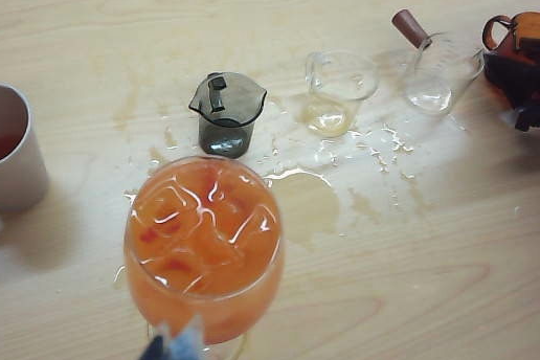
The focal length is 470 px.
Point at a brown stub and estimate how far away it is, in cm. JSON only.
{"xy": [409, 27], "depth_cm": 48.3}
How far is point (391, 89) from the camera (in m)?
0.497
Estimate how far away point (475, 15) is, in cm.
55.9
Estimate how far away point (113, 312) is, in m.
0.370
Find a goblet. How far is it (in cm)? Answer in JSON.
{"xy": [203, 239], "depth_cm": 19.6}
